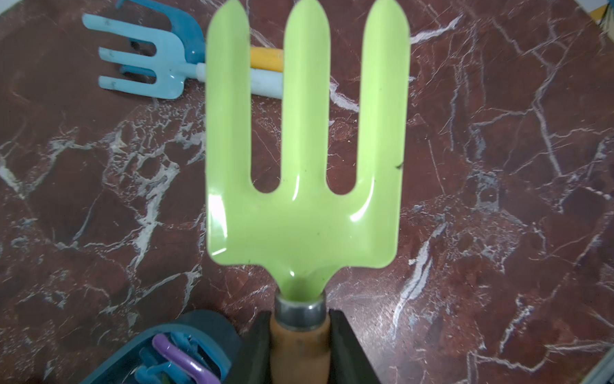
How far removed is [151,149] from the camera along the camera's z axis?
25.1 centimetres

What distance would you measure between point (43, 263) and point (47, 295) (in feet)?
0.104

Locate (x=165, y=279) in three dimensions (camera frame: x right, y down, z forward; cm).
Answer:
(-15.1, 8.7, 24.0)

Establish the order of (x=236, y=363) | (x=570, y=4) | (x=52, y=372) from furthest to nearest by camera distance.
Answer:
(x=570, y=4)
(x=52, y=372)
(x=236, y=363)

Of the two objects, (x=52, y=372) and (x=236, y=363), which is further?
(x=52, y=372)

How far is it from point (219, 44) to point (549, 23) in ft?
1.361

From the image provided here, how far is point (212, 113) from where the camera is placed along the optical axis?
0.260ft

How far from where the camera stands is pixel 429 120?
27.1 cm

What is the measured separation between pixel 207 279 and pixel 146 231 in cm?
8.3

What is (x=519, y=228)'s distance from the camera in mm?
265

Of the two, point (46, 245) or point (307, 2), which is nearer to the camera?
point (307, 2)

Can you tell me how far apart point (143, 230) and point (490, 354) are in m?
0.390

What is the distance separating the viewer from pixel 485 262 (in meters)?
0.260

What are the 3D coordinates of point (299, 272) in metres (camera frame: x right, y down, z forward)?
(-0.003, 0.027, 0.085)

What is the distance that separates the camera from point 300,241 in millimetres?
85

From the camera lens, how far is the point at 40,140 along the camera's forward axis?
24.6 cm

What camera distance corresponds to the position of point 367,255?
0.284 feet

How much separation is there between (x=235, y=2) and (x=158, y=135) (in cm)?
22.5

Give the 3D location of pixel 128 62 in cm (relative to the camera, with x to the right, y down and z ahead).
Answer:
(-19.1, -12.9, 23.7)

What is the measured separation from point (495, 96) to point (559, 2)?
0.479 ft

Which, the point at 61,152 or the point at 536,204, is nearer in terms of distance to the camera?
the point at 61,152

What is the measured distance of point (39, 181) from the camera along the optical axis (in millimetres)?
242

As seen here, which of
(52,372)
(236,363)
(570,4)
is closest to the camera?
(236,363)
